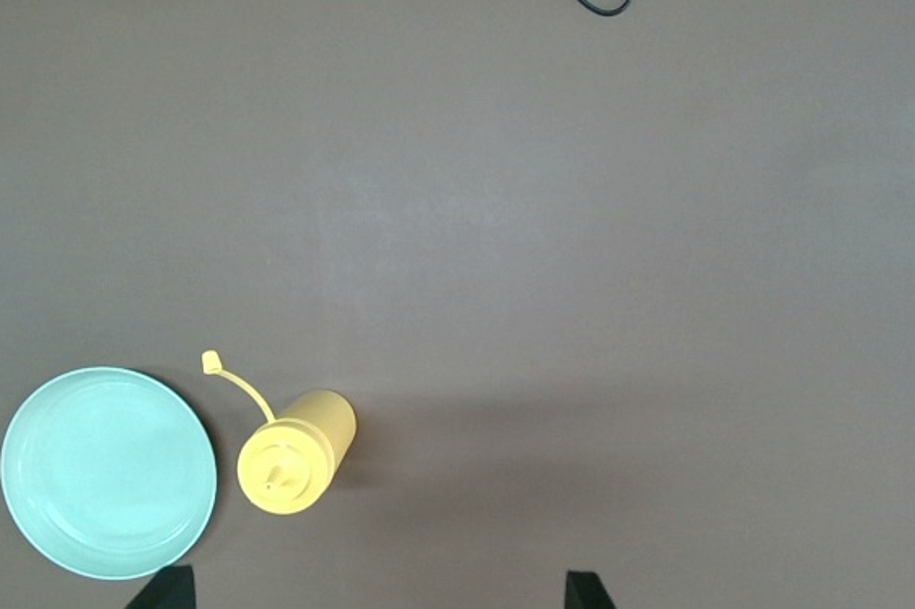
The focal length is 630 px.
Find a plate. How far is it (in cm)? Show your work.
Pixel: (106, 456)
Edge pixels: (0, 473), (215, 473)
Size in the image = 215 - 0 = 215 px
Physical size: about 19.6 cm
Depth = focal length * physical size / size in the image = 630 * 19.6 / 215 = 57.4 cm
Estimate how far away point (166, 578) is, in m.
0.140
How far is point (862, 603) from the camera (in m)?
0.592
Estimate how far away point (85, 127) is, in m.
0.565
